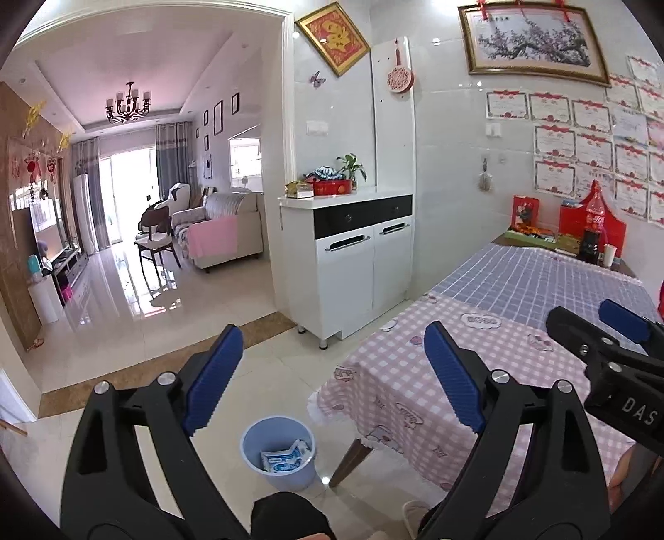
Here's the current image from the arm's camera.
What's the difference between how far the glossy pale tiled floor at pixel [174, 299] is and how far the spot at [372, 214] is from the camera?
~0.6 metres
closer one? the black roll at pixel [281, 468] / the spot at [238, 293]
Not found
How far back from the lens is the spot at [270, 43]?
~1.2 metres
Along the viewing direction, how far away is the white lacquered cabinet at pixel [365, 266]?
~1.5 metres
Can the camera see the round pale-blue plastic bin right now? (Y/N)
Y
